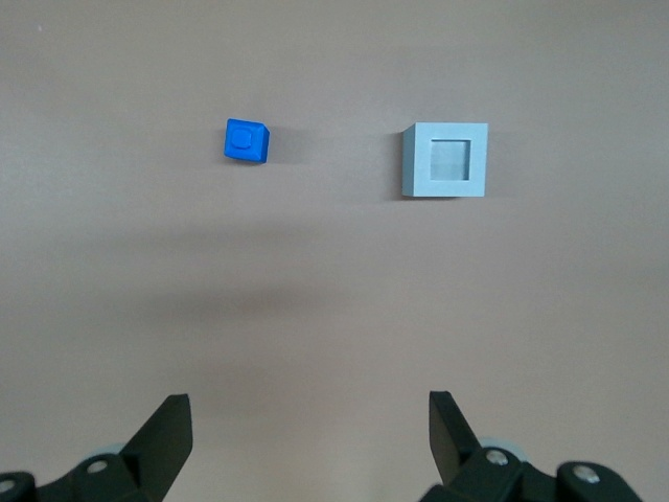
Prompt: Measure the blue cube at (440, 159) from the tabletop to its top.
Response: Approximately 7.9 centimeters.

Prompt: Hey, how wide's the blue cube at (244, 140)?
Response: Approximately 5.2 centimeters.

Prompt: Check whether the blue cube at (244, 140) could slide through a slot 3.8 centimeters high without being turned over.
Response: No.

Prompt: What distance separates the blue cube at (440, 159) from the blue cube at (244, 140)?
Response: Approximately 24.3 centimeters.

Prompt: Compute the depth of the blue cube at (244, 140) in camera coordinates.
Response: Approximately 48.9 centimeters.

